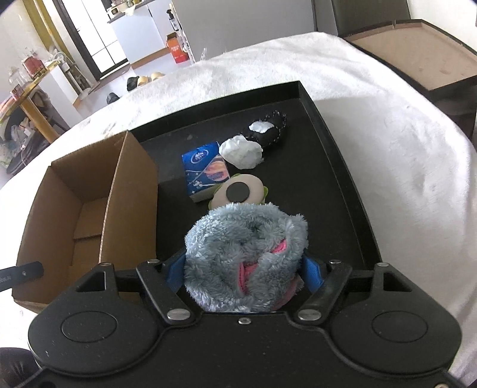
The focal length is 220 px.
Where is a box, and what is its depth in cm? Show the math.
Position in the image: (206, 170)
Opposite edges: (185, 178), (226, 165)
Size in pixels = √((226 - 185)² + (178 - 165)²) = 43 px
True size ≈ 5.0 cm
Depth = focal length · true size / size in pixels = 220 · 5.0 / 43 = 25.6 cm
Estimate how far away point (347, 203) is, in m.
0.209
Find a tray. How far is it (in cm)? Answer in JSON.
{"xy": [305, 174], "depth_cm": 24.3}
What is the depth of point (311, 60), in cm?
39.2
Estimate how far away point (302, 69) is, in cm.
38.1
